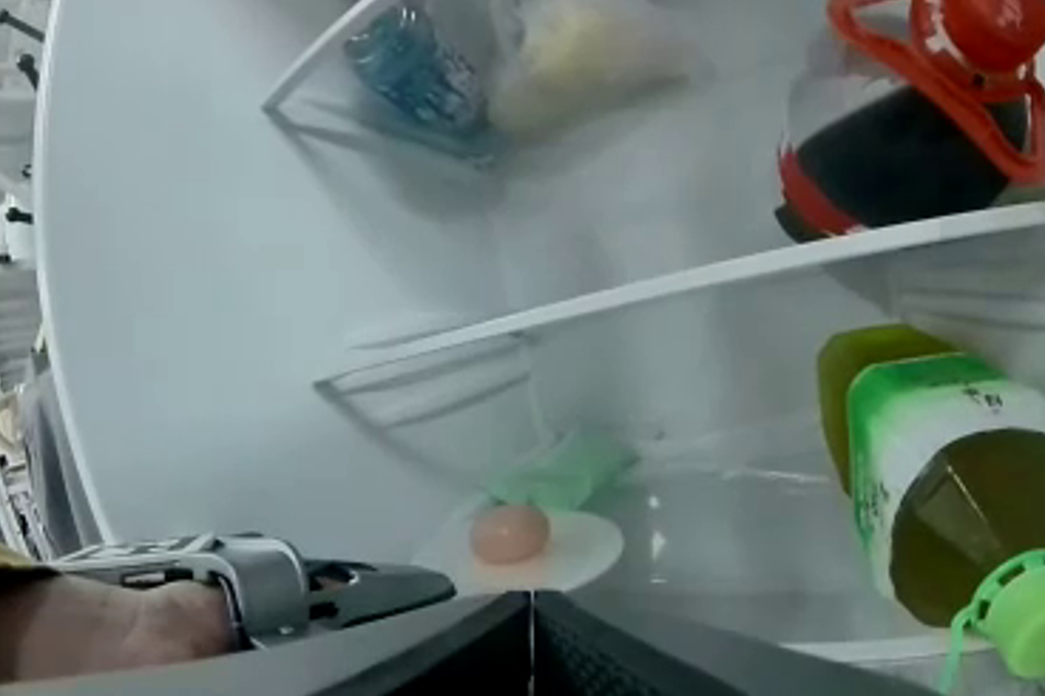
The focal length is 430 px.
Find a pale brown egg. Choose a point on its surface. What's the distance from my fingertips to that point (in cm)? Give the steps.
Where the fingertips would meet: pixel (505, 598), depth ≈ 10.7 cm
Pale brown egg: pixel (509, 526), depth ≈ 29.6 cm
Ahead = object depth − fingertip depth = 29.6 − 10.7 = 18.9 cm
Right of the fingertips ≈ -0.9 cm
Down from the fingertips ≈ 3.9 cm
Distance = √(ahead² + right² + down²) = √(18.9² + (-0.9)² + 3.9²) = 19.3 cm
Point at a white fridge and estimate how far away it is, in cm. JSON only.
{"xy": [191, 217], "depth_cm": 20.3}
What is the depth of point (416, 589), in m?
0.20
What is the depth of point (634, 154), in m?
0.41
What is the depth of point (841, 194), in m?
0.15
